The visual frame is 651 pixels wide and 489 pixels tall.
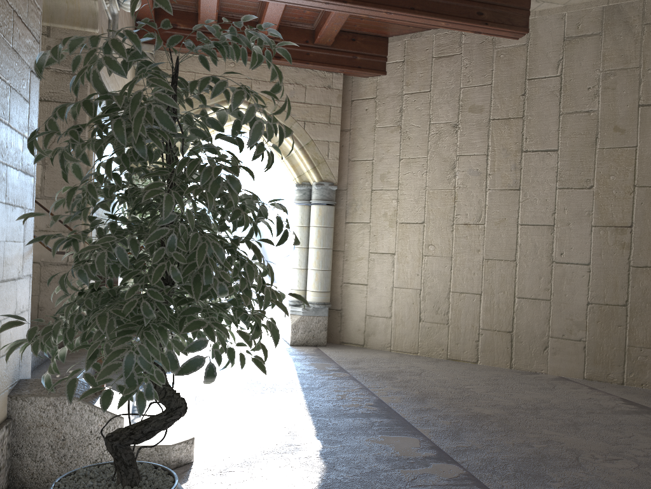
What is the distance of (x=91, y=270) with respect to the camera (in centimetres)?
134

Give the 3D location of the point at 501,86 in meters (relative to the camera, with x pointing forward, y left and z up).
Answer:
(5.38, -1.68, 1.76)

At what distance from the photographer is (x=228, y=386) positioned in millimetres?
4041

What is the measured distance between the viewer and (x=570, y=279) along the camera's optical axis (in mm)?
5050

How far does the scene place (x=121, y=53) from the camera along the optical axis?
1.26 metres

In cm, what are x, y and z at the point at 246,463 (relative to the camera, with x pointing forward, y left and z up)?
(259, 36, -88)

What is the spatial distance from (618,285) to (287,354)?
120 inches

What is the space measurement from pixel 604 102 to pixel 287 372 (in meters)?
3.59

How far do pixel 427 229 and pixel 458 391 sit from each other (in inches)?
79.2

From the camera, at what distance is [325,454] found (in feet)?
9.07

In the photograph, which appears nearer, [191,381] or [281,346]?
[191,381]

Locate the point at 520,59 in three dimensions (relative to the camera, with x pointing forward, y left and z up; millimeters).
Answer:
(5288, -1836, 1981)

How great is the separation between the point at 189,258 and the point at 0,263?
98 centimetres

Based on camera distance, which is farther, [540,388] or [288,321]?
[288,321]

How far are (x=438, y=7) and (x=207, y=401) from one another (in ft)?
11.6

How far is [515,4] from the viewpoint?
185 inches

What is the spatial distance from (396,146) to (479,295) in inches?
70.3

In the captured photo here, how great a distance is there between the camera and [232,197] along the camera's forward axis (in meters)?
1.43

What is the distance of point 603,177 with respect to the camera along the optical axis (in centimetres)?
492

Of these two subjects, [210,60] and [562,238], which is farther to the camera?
[210,60]

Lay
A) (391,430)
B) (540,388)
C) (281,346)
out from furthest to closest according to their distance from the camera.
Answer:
(281,346) → (540,388) → (391,430)

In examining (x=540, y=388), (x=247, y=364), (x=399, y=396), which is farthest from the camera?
(x=247, y=364)

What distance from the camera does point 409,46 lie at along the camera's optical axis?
231 inches
